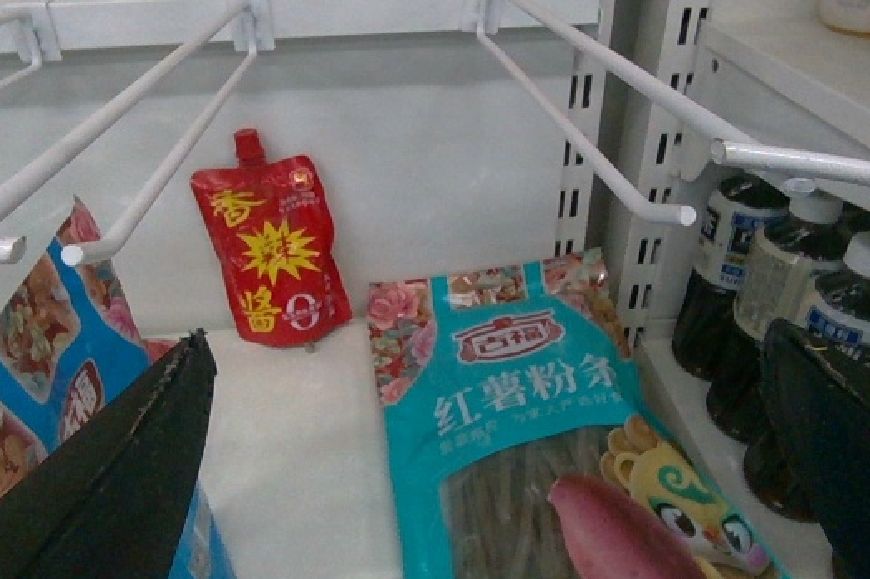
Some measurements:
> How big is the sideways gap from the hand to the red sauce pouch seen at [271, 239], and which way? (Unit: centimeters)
12.4 left
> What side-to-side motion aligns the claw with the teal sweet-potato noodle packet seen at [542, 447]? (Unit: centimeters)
6.0 right
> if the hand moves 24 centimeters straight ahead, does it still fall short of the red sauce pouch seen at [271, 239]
Yes.
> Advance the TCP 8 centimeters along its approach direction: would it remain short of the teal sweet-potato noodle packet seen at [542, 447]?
Yes.
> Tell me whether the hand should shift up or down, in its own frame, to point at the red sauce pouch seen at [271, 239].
down
